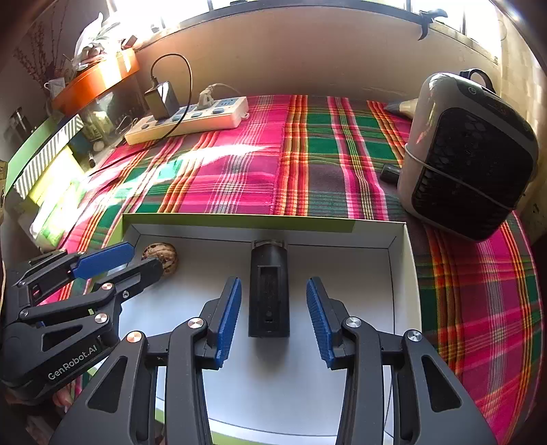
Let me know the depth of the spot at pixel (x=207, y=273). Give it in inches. About 6.3 inches.
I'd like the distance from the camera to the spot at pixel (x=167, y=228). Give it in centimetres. 17.2 centimetres.
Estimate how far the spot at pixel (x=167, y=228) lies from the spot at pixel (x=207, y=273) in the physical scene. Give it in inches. Around 2.2 inches, point to point.
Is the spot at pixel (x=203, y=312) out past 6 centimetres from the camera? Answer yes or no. yes
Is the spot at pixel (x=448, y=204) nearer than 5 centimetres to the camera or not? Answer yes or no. no
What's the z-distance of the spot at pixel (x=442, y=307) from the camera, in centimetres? I'd say 11.7 centimetres.
